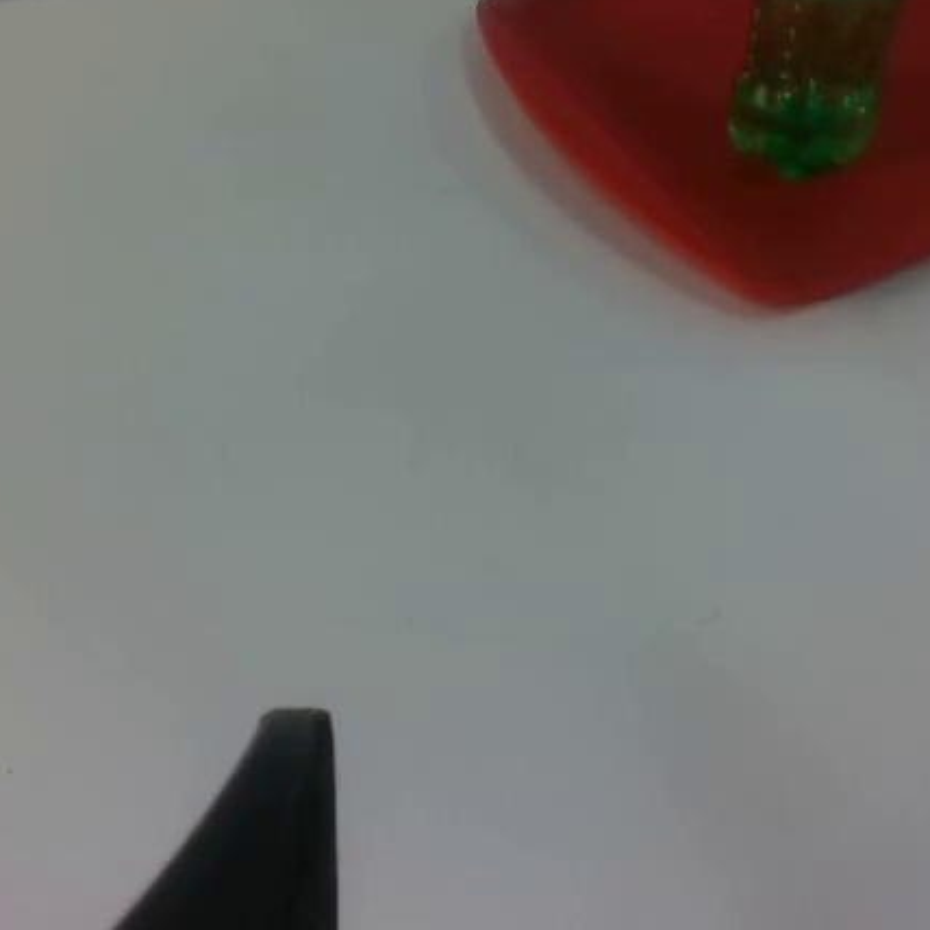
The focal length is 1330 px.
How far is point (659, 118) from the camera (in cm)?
61.5
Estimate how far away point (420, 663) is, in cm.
44.3
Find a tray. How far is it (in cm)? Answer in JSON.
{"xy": [644, 127], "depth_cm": 61.1}
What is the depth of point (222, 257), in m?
0.58
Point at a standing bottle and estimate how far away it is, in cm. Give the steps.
Pixel: (811, 38)
Edges: (752, 14), (889, 38)
Size in the image = √((889 - 752)² + (38 - 14)²) = 139 px
Physical size ≈ 5.4 cm
Distance = focal length · physical size / size in the image = 1330 · 5.4 / 139 = 51.7 cm
